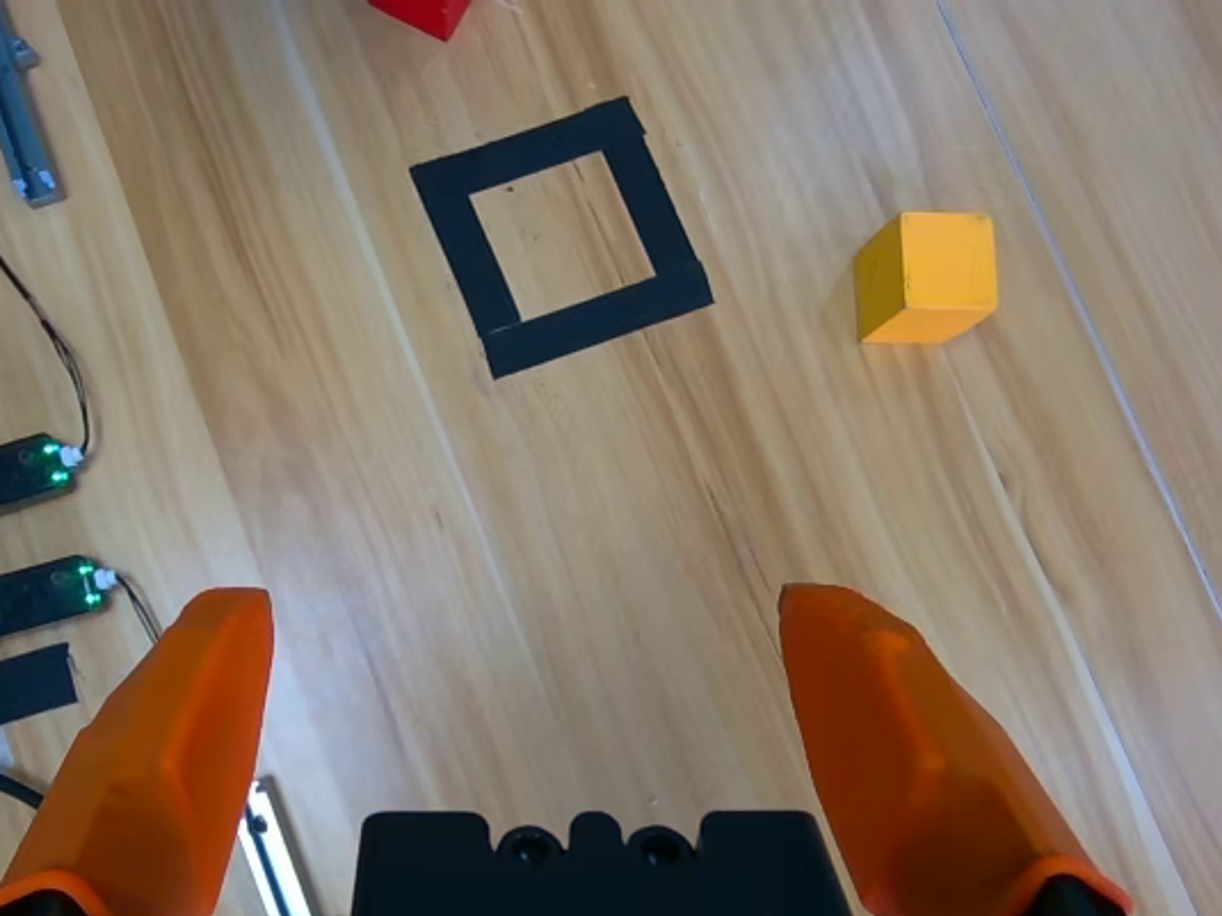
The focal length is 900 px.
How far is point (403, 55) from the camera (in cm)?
39.3
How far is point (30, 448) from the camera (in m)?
0.354
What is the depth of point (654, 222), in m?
0.390
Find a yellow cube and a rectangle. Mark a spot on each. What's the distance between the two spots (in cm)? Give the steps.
Yellow cube: pixel (926, 279), depth ≈ 35.0 cm
Rectangle: pixel (597, 320), depth ≈ 38.4 cm
Difference across the image ≈ 12.6 cm
Depth difference = 38.4 − 35.0 = 3.4 cm
Straight-line distance = √(difference across the image² + depth difference²) = √(12.6² + 3.4²) = 13.1 cm
